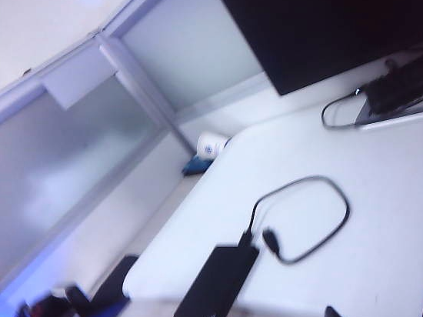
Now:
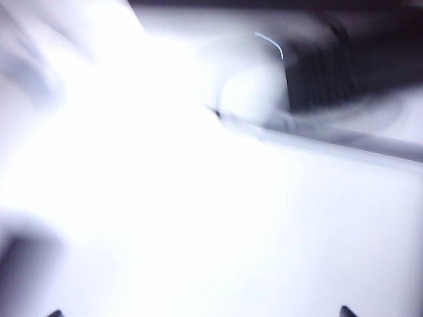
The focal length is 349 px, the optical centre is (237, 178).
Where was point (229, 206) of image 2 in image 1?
[346, 158]
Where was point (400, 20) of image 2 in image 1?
[420, 36]
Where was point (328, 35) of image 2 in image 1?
[386, 63]
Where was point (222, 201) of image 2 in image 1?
[341, 158]
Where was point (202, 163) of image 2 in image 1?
[322, 148]
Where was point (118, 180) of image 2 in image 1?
[269, 172]
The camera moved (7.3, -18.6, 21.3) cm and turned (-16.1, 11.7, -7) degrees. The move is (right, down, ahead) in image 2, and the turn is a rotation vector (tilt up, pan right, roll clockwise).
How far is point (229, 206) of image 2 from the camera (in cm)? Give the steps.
In image 1: (346, 158)
Lens distortion: small
With the camera's turn undone = (346, 158) rotated by (16.1, -11.7, 7) degrees = (282, 68)
Disparity in y = 68 − 206 = -138 px
Pixels from centre = 68 − 178 = -110 px
Depth = (focal length × move down − pixels from centre × move ahead) ÷ disparity = (349 × (-18.6) − (-110) × 21.3) ÷ (-138) = (-6491.4 − (-2343)) ÷ (-138) = -4148.4 ÷ (-138) = 30.1 cm
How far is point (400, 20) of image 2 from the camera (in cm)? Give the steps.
In image 1: (420, 36)
Lens distortion: small
With the camera's turn undone = (420, 36) rotated by (16.1, -11.7, 7) degrees = (380, -53)
Disparity in y = -53 − 20 = -73 px
Pixels from centre = -53 − 178 = -231 px
Depth = (focal length × move down − pixels from centre × move ahead) ÷ disparity = (349 × (-18.6) − (-231) × 21.3) ÷ (-73) = (-6491.4 − (-4920.3)) ÷ (-73) = -1571.1 ÷ (-73) = 21.5 cm
